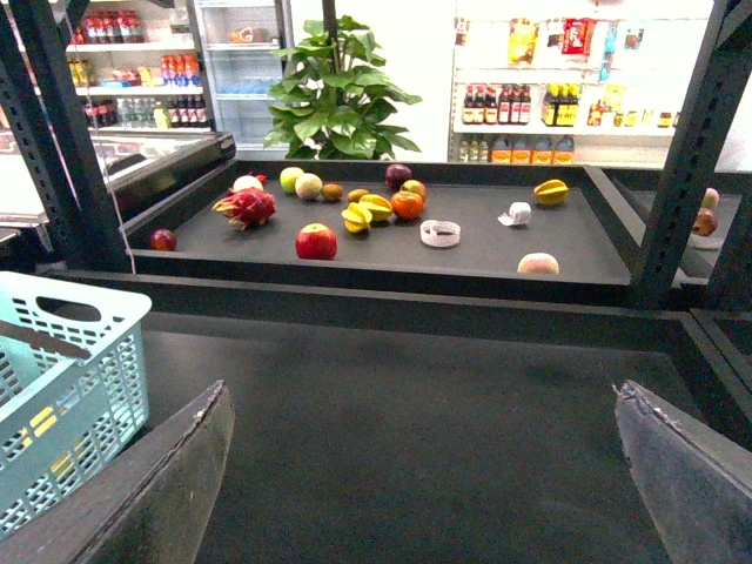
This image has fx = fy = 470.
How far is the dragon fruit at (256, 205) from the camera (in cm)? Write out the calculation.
Actual span ≈ 13.7 cm
Endpoints: (224, 215), (274, 200)
Span in pixels = √((274 - 224)² + (215 - 200)²) = 52 px
Depth = focal length × actual span / span in pixels = 470 × 13.7 / 52 = 123.8 cm
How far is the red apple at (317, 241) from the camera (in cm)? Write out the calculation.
Actual span ≈ 9.4 cm
Endpoints: (295, 241), (336, 241)
Span in pixels = 336 - 295 = 41 px
Depth = focal length × actual span / span in pixels = 470 × 9.4 / 41 = 107.8 cm
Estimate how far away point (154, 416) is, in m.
0.675
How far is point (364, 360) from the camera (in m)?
0.783
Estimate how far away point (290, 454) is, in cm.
62.0
